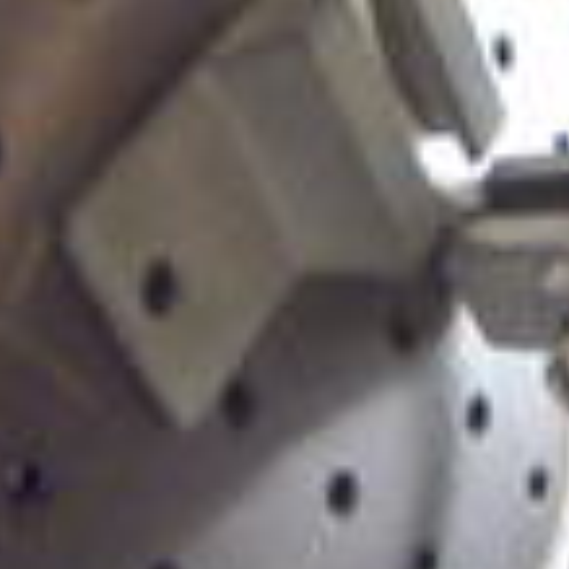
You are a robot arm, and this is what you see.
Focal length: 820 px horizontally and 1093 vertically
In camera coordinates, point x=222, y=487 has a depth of 12.3 centimetres.
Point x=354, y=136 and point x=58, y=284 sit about 4.2 centimetres from each other.
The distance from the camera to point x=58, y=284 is 10.7 centimetres.
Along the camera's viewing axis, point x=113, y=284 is 10.8 centimetres out.
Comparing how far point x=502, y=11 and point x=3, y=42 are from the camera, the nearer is point x=3, y=42.
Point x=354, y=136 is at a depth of 9.9 centimetres.
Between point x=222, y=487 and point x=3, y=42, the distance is 5.8 centimetres.
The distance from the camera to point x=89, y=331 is 11.0 centimetres.
